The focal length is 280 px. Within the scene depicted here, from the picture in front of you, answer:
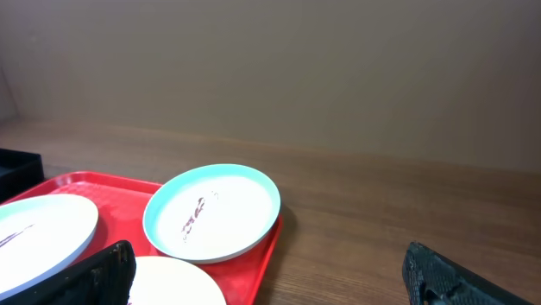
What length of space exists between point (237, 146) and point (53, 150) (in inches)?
16.22

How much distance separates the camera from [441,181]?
499 millimetres

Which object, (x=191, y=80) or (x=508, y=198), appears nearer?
(x=508, y=198)

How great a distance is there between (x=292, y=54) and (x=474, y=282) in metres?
0.55

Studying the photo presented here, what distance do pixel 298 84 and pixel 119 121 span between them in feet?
1.67

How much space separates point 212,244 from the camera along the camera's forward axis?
13.73 inches

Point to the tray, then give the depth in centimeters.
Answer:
(117, 192), 46.1 centimeters

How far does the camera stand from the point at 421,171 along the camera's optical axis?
1.755 feet

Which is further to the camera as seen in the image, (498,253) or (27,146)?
(27,146)

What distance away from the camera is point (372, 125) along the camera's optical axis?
1.904 ft

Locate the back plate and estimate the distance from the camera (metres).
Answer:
(211,212), 0.399 metres

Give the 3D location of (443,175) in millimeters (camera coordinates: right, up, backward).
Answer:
(322, -43, -518)

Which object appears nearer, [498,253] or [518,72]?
[498,253]

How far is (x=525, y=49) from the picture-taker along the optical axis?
0.46m

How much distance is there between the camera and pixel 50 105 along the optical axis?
2.675 ft

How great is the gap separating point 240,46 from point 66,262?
475mm

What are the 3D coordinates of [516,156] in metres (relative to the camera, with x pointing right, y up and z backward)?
(0.468, -0.008, -0.529)

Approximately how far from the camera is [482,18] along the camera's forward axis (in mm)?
459

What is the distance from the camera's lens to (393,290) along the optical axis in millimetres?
299
